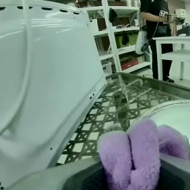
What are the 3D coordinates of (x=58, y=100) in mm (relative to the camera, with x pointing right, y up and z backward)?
(-51, -7, -148)

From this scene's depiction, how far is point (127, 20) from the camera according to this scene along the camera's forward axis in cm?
221.1

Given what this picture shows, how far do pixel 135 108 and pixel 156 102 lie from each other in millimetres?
61

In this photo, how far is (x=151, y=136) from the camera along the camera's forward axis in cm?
7.1

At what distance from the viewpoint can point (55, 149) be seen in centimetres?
16.0

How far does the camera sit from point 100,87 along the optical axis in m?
0.317

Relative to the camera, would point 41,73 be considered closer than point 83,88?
Yes

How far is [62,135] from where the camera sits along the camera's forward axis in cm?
17.6

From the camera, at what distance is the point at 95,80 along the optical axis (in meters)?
0.243

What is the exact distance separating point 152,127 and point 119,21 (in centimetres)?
282.6

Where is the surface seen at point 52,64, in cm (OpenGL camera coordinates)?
(-5.9, 4.2, -14.4)

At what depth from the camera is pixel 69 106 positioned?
16.7cm

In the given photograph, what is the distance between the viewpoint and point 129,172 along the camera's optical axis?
63mm

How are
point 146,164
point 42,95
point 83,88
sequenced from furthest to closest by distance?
point 83,88, point 42,95, point 146,164

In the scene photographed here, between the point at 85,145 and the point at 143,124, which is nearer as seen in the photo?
the point at 143,124

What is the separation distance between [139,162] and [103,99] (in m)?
0.285

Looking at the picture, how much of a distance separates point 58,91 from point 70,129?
86 millimetres
